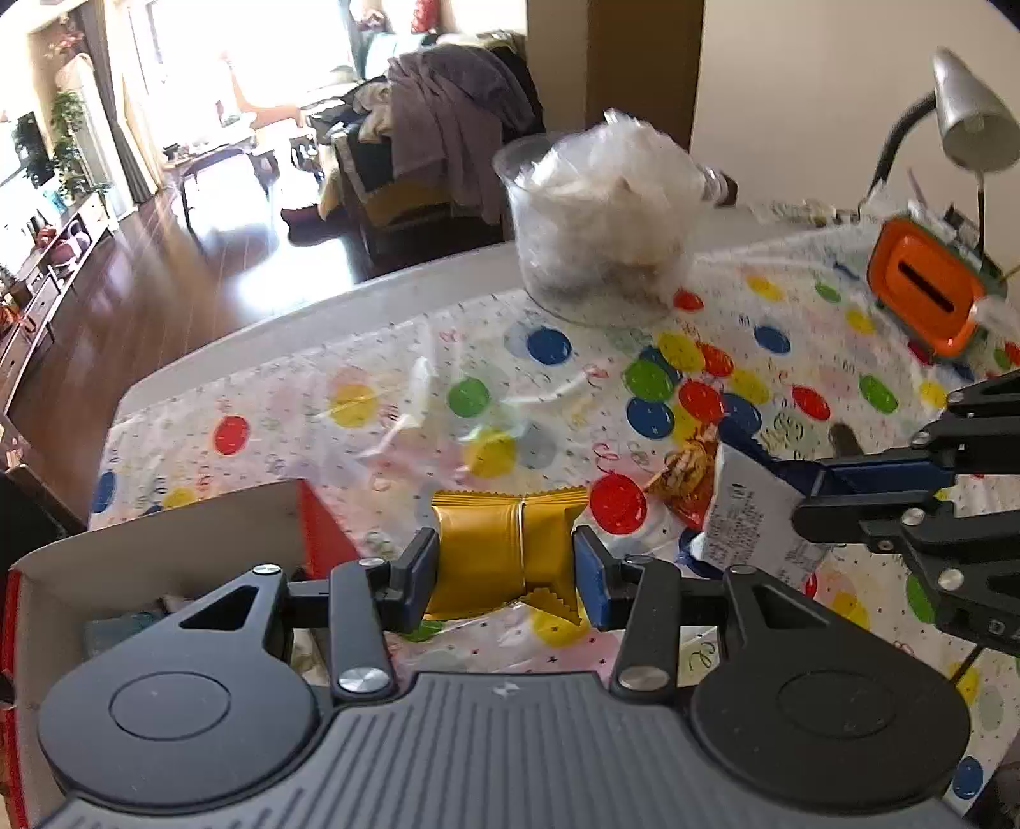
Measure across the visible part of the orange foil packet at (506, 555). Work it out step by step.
Actual size: about 3.7 cm
Opposite edges: (505, 604), (508, 495)
Apparent size = sqrt((508 - 505)^2 + (604 - 495)^2) = 109 px
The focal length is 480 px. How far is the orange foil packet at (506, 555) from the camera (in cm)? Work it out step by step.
Depth = focal length * actual size / apparent size = 480 * 3.7 / 109 = 16.3 cm
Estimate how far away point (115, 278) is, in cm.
229.0
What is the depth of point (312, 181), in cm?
241.9
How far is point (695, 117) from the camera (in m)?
1.01
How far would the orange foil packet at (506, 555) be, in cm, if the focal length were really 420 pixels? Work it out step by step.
Depth = focal length * actual size / apparent size = 420 * 3.7 / 109 = 14.3 cm
